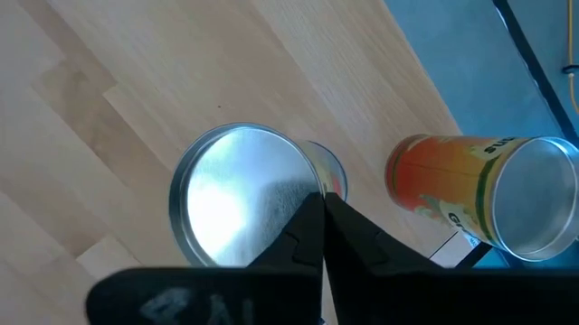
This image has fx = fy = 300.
Is the can at (489, 185) located on the left relative to the gripper in this image? Return a boolean.
false
gripper pushed 0.11 m where it points... still short of the can at (489, 185)? Return a boolean.
false
